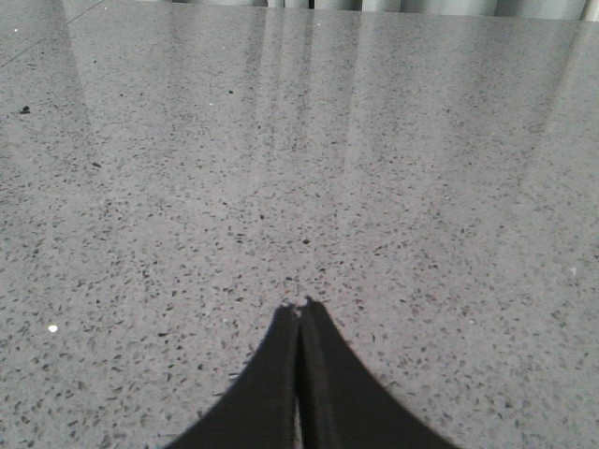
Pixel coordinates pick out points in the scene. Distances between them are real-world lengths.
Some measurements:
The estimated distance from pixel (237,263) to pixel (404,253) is 7 centimetres.
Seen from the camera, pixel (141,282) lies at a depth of 18 centimetres.
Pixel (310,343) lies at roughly 9 centimetres from the camera.
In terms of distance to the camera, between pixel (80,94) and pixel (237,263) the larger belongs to pixel (80,94).
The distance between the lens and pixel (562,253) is 20 centimetres.
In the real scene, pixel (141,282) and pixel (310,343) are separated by 11 centimetres, point to point.
